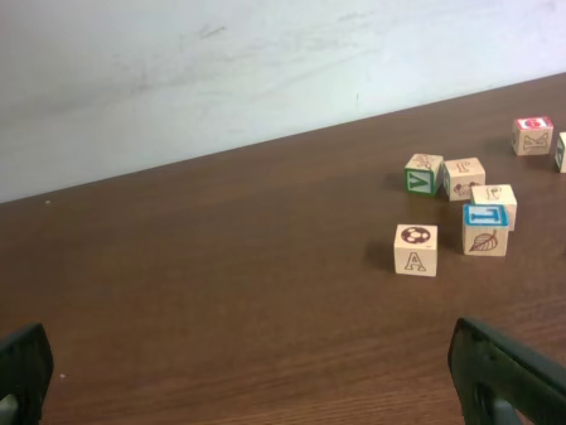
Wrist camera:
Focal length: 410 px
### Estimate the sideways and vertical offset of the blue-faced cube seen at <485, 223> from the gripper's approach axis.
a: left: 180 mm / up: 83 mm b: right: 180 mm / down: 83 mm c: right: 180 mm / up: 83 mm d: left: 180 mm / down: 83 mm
b

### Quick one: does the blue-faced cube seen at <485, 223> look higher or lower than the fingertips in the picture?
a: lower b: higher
b

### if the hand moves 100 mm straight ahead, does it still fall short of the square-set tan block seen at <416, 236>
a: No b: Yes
b

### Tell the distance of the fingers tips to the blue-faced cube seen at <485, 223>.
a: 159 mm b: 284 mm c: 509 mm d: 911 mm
b

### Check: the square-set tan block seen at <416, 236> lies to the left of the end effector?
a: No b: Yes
a

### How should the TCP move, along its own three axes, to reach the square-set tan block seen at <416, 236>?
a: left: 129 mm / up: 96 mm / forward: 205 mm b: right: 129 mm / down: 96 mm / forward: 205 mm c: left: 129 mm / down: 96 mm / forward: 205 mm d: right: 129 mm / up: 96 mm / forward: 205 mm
b

